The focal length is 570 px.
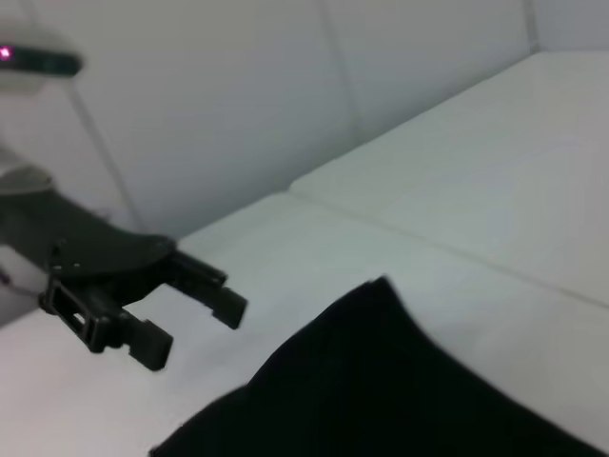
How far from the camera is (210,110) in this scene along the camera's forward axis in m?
0.850

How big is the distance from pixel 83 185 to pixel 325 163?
14.95 inches

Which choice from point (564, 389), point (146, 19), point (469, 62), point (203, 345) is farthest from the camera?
point (469, 62)

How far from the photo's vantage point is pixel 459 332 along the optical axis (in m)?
0.464

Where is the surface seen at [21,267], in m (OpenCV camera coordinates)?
(-0.395, 0.050, 0.796)

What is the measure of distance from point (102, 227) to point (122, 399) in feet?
0.588

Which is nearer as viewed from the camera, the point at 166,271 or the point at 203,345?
the point at 166,271

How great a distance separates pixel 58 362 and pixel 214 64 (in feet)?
1.499

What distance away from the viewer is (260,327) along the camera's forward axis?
54.8 cm

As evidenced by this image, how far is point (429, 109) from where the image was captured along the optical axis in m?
1.020

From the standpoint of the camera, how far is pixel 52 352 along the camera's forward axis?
0.625 metres

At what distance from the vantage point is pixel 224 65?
0.838m

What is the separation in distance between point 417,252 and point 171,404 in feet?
0.905

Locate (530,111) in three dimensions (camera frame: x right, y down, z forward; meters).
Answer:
(0.316, -0.170, 0.835)

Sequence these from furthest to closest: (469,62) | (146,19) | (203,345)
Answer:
(469,62)
(146,19)
(203,345)

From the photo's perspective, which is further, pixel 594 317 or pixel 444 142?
pixel 444 142

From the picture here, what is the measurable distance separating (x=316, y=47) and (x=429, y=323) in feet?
1.812

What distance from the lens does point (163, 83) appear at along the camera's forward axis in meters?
0.808

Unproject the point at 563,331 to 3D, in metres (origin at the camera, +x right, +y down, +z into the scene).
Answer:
(0.188, 0.075, 0.432)

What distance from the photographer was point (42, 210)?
0.424m

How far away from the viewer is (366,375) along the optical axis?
0.398 metres

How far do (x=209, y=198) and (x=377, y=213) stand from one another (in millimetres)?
310

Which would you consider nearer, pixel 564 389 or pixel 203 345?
pixel 564 389
